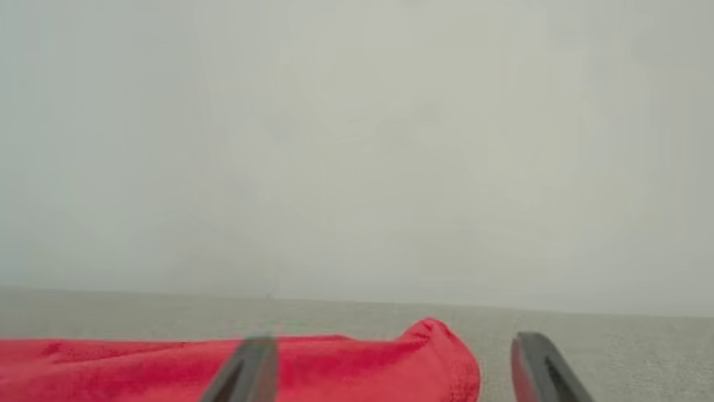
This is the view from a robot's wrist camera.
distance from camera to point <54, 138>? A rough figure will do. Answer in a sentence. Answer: The camera's distance to point <54, 138> comes out to 24 inches.
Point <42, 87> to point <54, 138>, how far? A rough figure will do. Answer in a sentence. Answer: Going straight from point <42, 87> to point <54, 138> covers 2 inches.
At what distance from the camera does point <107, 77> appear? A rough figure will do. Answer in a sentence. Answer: From the viewpoint of this photo, point <107, 77> is 23 inches away.
